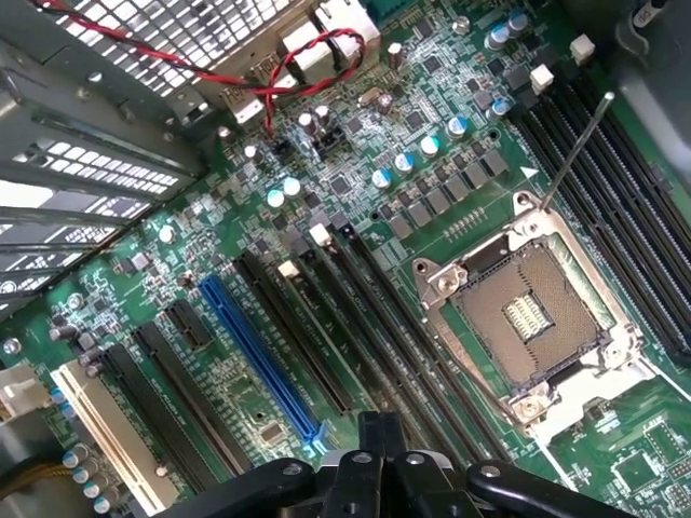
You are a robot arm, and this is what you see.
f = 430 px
More than 10 cm wide: is that true of the bare metal CPU socket? (yes/no) No
